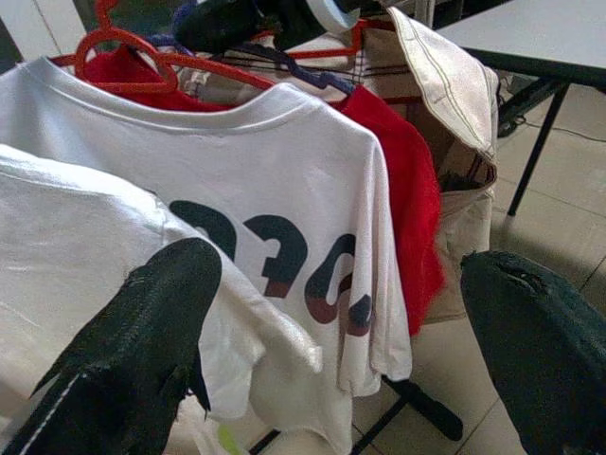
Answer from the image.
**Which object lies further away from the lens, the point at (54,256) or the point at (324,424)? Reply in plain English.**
Seen from the camera, of the point at (54,256) and the point at (324,424) the further one is the point at (324,424).

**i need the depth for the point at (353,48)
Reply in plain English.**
The distance from the camera to the point at (353,48) is 35.1 centimetres.

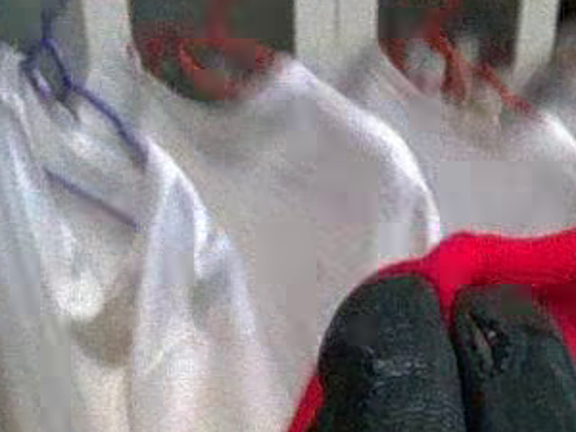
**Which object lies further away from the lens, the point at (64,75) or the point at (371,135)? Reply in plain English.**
Seen from the camera, of the point at (64,75) and the point at (371,135) the further one is the point at (64,75).

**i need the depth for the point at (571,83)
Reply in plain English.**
The distance from the camera to the point at (571,83) is 62.3 centimetres.

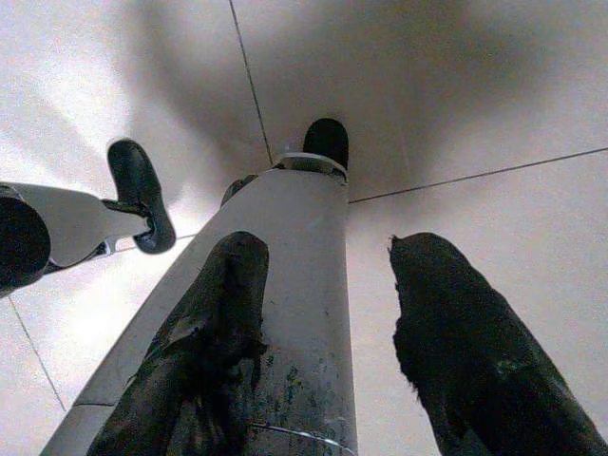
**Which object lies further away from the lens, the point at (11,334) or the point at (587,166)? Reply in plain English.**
Seen from the camera, of the point at (11,334) and the point at (587,166) the further one is the point at (11,334).

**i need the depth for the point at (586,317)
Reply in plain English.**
The distance from the camera to the point at (586,317) is 61.6 centimetres.

